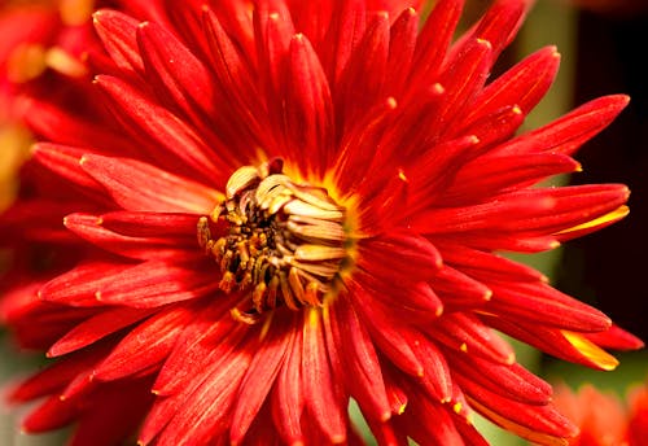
the flower disc florets distance from lens:
223 mm.
the narrow petal at (149, 187) range from camera:
230 mm.
distance between the narrow petal at (149, 187) and the flower disc florets at (275, 240):
23 mm.
lens-to-pixel (613, 337) distance:
229 mm.
est. distance pixel (371, 256) to pixel (338, 381):
20 mm.
camera-to-pixel (519, 327) distance:
217 mm.
pixel (371, 256) camera distance:
223 mm.
